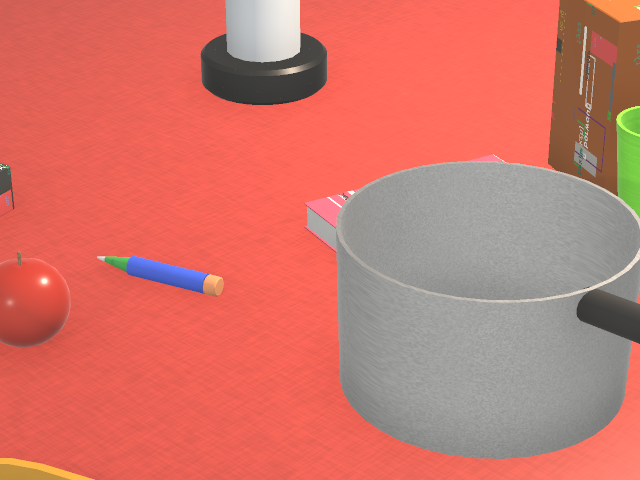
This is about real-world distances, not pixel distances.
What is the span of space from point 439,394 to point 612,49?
394mm

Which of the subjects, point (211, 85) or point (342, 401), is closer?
point (342, 401)

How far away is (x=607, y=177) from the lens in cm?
129.3

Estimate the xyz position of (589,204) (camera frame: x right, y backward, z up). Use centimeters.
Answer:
(18.5, -109.0, 2.4)

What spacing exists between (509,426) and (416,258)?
7.48 inches

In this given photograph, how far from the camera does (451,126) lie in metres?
1.458

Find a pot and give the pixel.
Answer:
(479, 347)

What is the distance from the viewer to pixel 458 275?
1.154 meters

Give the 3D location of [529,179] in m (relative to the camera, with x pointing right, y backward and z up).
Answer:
(0.147, -1.113, 0.042)

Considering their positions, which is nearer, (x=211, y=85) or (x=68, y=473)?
(x=68, y=473)

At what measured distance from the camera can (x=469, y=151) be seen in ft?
4.623

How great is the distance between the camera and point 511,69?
1.583 meters

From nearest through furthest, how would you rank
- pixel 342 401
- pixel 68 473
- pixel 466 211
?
pixel 68 473 → pixel 342 401 → pixel 466 211

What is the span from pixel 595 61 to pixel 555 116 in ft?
0.299

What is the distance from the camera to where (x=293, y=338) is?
1126 millimetres

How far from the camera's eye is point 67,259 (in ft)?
4.039

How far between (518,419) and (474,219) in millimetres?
197

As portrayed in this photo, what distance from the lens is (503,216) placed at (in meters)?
1.131
